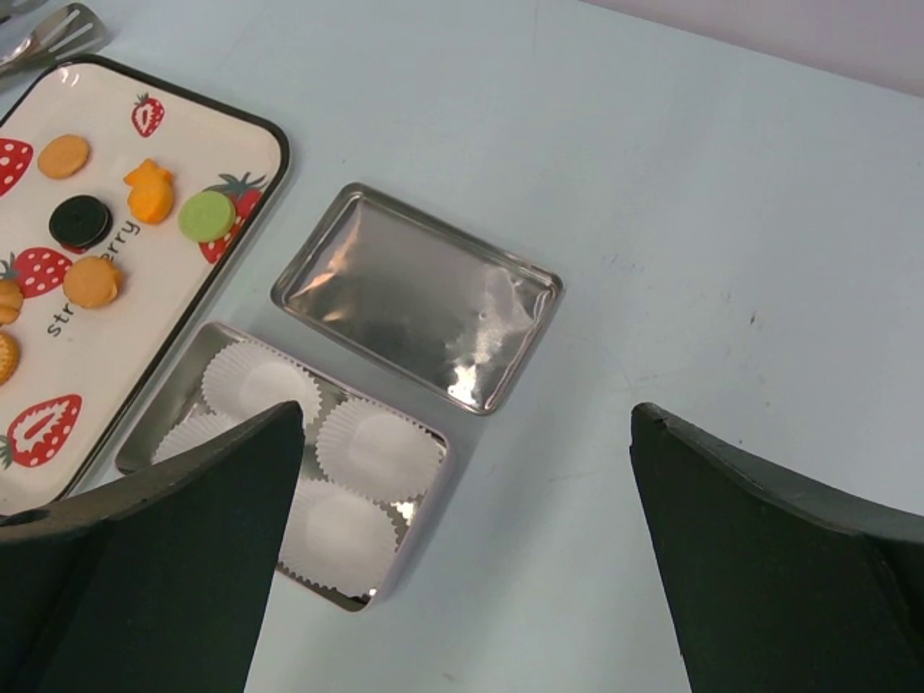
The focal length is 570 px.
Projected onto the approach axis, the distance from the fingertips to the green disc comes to 11.2 in.
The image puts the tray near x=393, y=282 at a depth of 16.8 in.
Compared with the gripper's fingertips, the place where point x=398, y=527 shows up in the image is lower.
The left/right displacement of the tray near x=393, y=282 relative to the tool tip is 2.2 in left.
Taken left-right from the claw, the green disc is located 8.2 in left.
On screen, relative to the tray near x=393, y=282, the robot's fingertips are lower.
